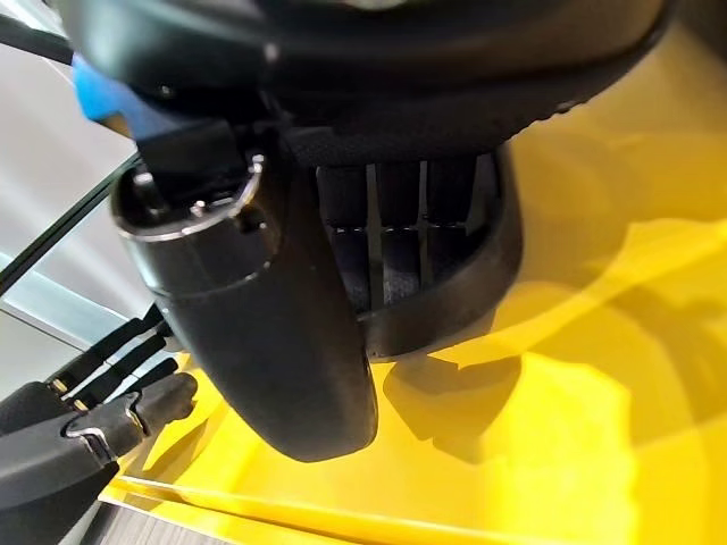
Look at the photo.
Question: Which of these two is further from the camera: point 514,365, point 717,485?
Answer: Point 514,365

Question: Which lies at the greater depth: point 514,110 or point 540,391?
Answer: Point 540,391

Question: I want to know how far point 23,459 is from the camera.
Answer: Roughly 163 mm

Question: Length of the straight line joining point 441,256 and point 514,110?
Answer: Roughly 59 mm

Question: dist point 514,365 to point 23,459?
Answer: Roughly 230 mm

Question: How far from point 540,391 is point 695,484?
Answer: Roughly 43 mm

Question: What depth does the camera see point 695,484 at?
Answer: Roughly 86 mm

